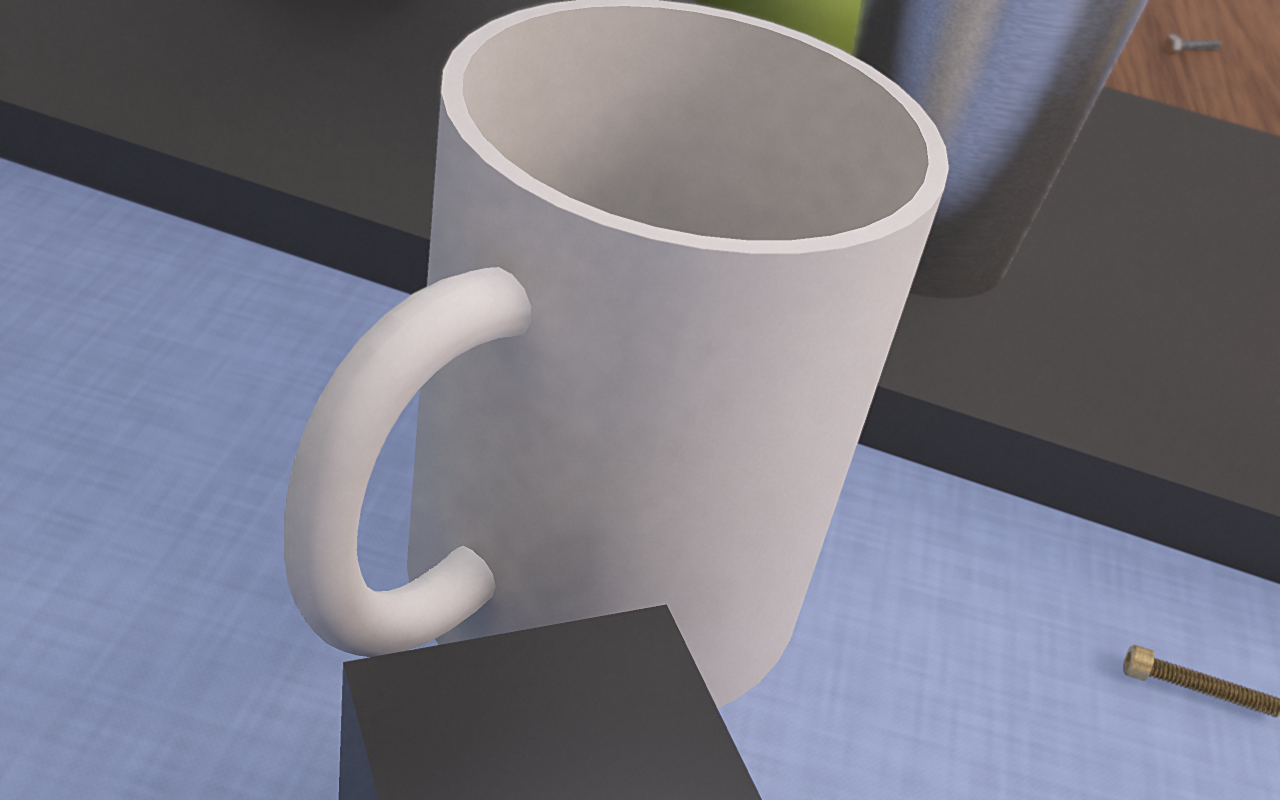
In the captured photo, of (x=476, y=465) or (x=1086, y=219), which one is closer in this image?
(x=476, y=465)

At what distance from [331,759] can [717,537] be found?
73 millimetres

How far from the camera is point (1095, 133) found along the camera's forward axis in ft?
1.35

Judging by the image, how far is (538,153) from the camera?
0.24 metres

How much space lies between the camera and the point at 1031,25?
277 millimetres

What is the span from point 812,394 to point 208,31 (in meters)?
0.24

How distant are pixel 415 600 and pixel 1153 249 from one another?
0.774 feet

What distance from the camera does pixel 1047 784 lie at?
243 millimetres

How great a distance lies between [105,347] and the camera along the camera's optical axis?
293 millimetres

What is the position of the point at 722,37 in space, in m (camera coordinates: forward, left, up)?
(0.235, -0.014, 0.062)

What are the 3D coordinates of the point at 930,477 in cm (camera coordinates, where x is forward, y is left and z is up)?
(30.3, -6.4, -1.7)

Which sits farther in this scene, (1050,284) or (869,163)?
(1050,284)

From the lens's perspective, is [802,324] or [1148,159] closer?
[802,324]

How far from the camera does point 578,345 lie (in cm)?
18.9

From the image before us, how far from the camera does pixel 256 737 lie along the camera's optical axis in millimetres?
225

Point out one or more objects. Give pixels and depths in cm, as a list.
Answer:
- bolt (1189,45): 51.2 cm

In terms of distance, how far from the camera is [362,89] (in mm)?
362

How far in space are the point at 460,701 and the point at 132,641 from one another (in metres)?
0.09
